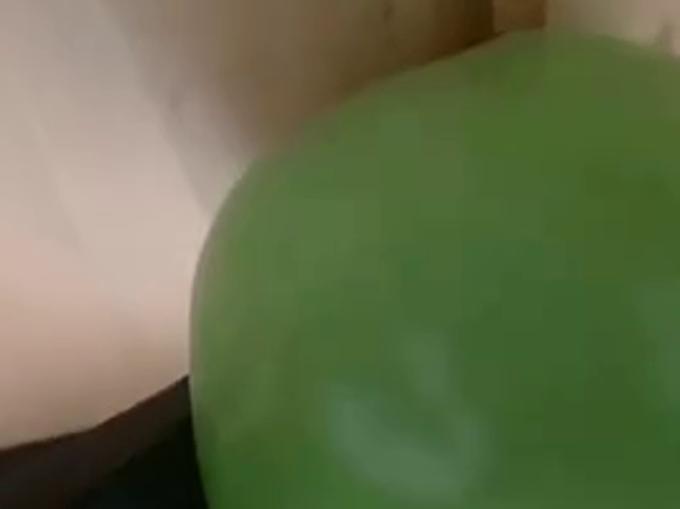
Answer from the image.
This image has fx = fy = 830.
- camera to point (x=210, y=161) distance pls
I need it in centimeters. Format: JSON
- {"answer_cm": 13}
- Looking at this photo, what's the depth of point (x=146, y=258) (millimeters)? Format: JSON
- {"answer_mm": 149}
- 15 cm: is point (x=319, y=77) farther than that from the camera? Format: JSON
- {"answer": false}
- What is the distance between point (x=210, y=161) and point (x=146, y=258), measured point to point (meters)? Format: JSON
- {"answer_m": 0.03}
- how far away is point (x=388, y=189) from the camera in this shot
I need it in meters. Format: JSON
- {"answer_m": 0.08}
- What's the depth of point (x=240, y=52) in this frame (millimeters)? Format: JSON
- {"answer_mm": 116}
